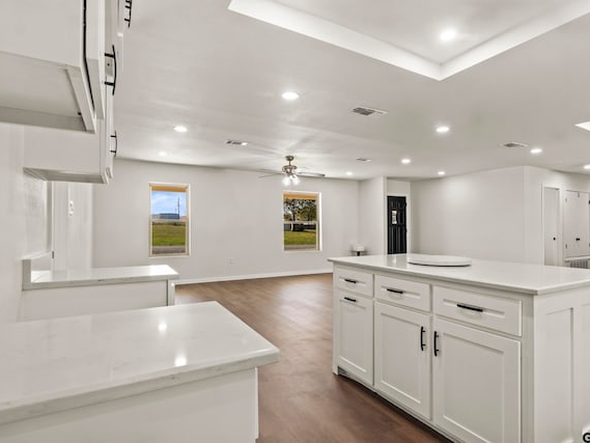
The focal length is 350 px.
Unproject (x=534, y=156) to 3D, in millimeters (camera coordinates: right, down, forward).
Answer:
(4329, -1181, 6229)

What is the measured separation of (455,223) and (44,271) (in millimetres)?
8680

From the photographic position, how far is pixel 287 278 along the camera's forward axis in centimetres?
806

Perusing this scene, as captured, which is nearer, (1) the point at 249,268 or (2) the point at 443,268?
(2) the point at 443,268

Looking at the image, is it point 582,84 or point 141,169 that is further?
point 141,169

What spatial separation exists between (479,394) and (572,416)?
0.45 meters

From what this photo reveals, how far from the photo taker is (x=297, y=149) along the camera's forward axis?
231 inches

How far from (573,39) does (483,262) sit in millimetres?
1612

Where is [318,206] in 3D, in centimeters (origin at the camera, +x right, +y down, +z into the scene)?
(63, -38, 914)

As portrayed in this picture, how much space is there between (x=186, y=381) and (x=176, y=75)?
282 cm

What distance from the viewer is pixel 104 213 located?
669 cm

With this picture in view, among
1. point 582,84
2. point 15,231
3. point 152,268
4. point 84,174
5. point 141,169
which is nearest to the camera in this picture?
point 15,231

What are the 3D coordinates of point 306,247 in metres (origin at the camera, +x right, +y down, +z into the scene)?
(0.30, 0.67, 9.15)

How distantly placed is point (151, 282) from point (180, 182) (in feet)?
18.5

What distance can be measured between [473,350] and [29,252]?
7.83 feet

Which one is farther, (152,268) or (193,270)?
(193,270)

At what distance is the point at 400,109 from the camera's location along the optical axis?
3.73m

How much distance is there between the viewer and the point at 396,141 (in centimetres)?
523

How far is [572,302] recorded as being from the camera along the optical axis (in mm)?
1629

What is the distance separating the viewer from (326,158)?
6535 millimetres

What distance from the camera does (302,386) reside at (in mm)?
2640

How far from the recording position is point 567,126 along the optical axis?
4346 millimetres

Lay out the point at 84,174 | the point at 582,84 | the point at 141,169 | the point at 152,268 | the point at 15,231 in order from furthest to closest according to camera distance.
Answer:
the point at 141,169, the point at 582,84, the point at 152,268, the point at 84,174, the point at 15,231
